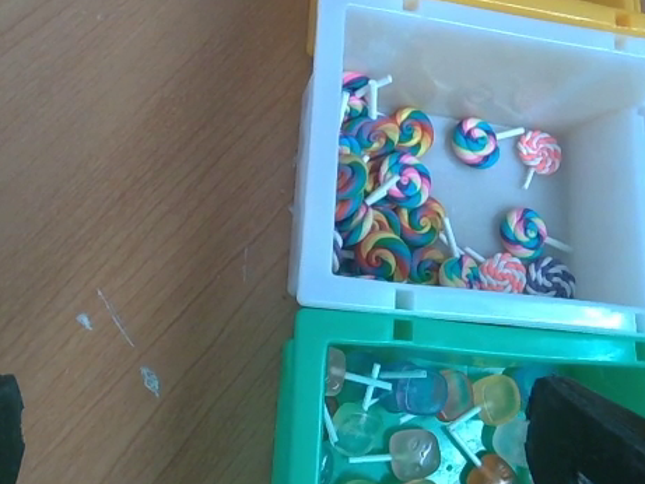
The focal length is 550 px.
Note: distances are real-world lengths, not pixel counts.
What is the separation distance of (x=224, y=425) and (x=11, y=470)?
6.08 inches

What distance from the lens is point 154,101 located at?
25.4cm

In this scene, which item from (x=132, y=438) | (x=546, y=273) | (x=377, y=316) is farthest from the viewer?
(x=546, y=273)

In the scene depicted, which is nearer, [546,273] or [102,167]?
[102,167]

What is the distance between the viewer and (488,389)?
0.26 meters

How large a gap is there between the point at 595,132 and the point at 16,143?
27.9 cm

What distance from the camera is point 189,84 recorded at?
0.851ft

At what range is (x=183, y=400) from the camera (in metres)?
0.23

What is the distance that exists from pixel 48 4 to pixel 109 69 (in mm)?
45

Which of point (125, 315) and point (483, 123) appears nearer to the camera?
point (125, 315)

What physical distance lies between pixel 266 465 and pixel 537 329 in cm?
12.6

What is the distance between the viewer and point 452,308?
188 millimetres

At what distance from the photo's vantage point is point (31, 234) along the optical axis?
0.754 ft

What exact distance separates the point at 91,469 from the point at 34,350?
0.06 m

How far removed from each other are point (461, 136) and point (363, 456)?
16.0 cm

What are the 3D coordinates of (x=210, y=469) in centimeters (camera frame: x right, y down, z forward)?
(-4.8, 9.7, 23.3)

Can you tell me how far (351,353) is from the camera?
0.785ft

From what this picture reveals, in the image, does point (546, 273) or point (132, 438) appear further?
point (546, 273)

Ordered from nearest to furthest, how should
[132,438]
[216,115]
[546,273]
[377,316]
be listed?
[377,316]
[132,438]
[216,115]
[546,273]

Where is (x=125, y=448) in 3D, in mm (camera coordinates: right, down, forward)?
(-83, 86, 226)

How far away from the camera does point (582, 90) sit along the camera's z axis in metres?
0.26

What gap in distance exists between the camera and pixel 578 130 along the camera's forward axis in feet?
0.96

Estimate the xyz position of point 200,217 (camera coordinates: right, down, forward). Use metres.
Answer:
(-0.056, -0.011, 0.250)
